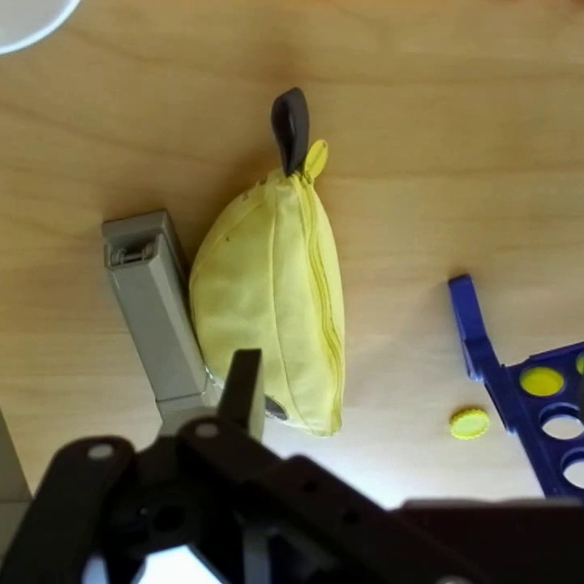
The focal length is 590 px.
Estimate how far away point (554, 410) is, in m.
0.349
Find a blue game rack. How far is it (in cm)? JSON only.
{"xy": [498, 388], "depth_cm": 36.4}
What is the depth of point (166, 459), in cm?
11.2
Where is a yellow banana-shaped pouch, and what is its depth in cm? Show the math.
Pixel: (270, 293)
Opposite edges: (190, 274), (337, 259)
Apparent span = √((337 − 190)² + (274 − 259)²) = 148 px
True span ≈ 8.4 cm
Distance from the camera = focal length × true span / apparent span = 590 × 8.4 / 148 = 33.5 cm
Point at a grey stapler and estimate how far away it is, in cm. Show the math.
Pixel: (156, 307)
Opposite edges: (129, 330), (187, 313)
Apparent span = √((187 − 129)² + (330 − 313)²) = 60 px
True span ≈ 3.3 cm
Distance from the camera = focal length × true span / apparent span = 590 × 3.3 / 60 = 32.5 cm
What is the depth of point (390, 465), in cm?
51.6
